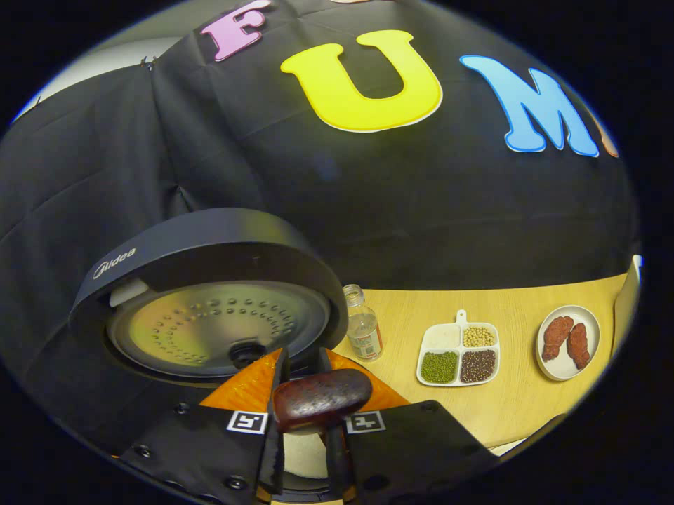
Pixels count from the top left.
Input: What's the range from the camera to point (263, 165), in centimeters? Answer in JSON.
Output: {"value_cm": 51.3}
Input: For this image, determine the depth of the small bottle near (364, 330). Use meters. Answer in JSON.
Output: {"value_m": 0.343}
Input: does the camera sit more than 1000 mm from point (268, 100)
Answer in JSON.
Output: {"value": false}
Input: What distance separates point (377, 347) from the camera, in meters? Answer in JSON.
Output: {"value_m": 0.369}
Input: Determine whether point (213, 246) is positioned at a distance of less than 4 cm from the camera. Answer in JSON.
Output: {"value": false}
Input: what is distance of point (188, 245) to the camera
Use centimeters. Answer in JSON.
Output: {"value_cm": 7.7}
